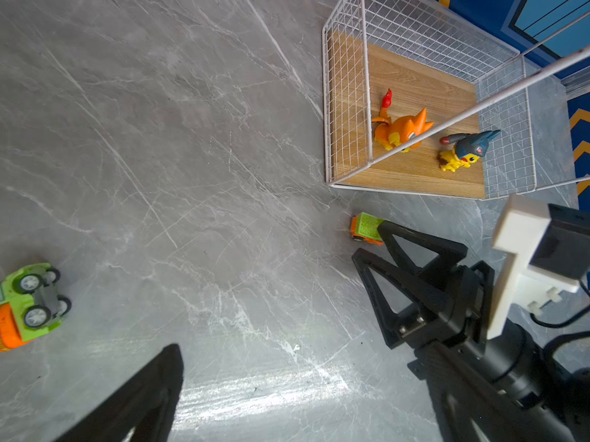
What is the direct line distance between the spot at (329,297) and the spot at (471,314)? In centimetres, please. About 14.6 cm.
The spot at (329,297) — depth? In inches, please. About 11.5 in.
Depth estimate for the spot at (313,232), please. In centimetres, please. About 29.1 cm.
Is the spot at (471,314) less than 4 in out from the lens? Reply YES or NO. NO.
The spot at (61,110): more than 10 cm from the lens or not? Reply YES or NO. YES.
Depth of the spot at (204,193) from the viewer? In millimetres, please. About 251 mm.
